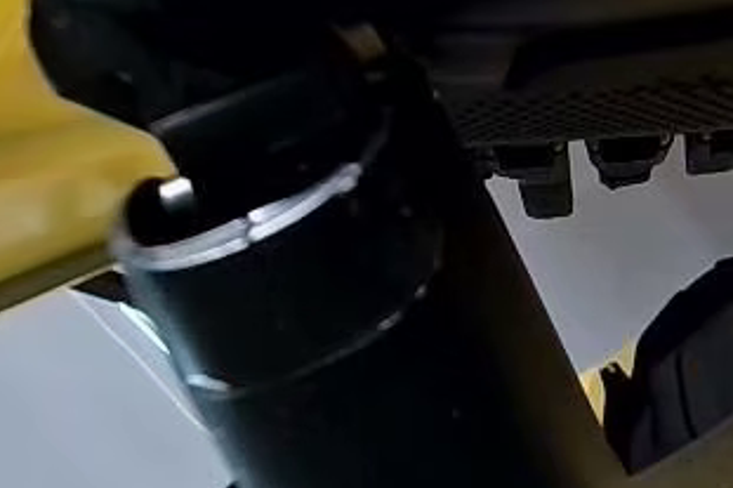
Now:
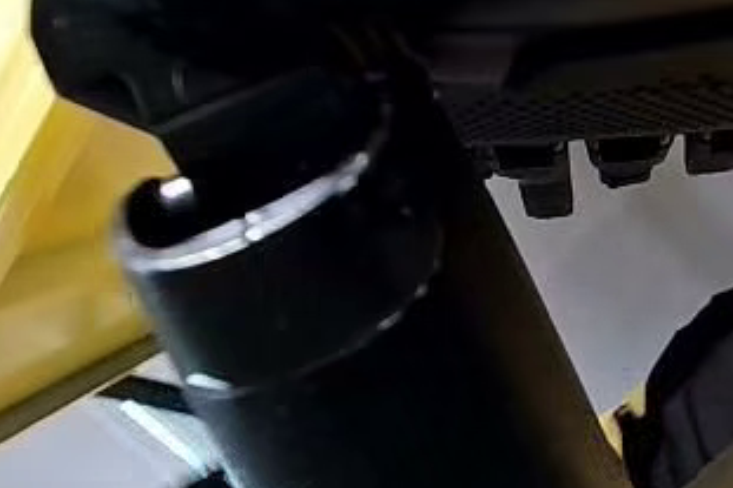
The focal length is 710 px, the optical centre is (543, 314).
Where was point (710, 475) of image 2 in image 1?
[696, 449]
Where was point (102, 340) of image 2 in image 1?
[81, 230]
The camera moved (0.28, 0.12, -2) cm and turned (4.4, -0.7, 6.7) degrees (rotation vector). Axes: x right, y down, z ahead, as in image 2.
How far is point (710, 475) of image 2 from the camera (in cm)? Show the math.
In image 1: (696, 449)
Lens distortion: small
Without the rotation = (696, 449) rotated by (-4.4, 0.7, -6.7) degrees = (726, 487)
Disparity in x = 726 - 710 = 16 px
Pixels from centre = 726 - 543 = 183 px
Depth = (focal length * move right - pixels from centre * move ahead) / disparity = (710 * 0.28 - 183 * (-2)) / 16 = (198.8 - (-366)) / 16 = 564.8 / 16 = 35.3 cm
